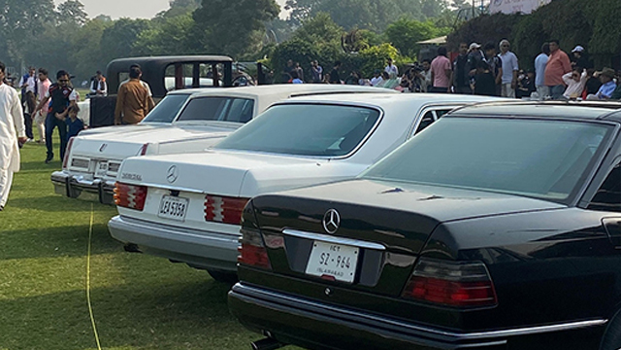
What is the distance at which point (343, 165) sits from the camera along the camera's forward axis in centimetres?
639

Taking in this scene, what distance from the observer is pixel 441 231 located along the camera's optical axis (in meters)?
3.72

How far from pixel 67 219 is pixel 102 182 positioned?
198cm

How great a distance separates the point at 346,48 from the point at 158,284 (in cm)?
4434

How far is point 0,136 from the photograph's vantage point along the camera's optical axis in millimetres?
10727

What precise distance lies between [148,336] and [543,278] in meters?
2.91

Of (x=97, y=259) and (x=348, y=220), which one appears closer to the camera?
(x=348, y=220)

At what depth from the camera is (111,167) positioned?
905 centimetres

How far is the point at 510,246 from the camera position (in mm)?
3762

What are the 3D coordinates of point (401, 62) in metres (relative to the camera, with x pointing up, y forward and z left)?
(5.74, 47.94, -4.65)

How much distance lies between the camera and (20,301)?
6816mm

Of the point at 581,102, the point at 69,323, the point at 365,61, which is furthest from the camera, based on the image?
the point at 365,61

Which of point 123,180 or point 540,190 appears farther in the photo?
point 123,180

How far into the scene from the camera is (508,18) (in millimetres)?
30734

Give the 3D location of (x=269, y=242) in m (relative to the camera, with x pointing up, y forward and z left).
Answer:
(-0.32, 4.45, 0.20)

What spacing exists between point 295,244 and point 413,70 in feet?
59.1

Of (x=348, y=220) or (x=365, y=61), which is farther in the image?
(x=365, y=61)

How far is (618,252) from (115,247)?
603 cm

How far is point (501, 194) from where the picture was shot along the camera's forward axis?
13.9ft

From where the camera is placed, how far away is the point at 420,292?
12.4ft

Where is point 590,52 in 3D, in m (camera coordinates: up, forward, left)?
(3.18, 24.20, -7.24)

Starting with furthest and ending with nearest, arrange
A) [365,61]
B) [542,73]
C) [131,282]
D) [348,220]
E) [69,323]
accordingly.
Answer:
[365,61], [542,73], [131,282], [69,323], [348,220]

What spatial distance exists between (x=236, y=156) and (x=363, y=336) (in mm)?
2995
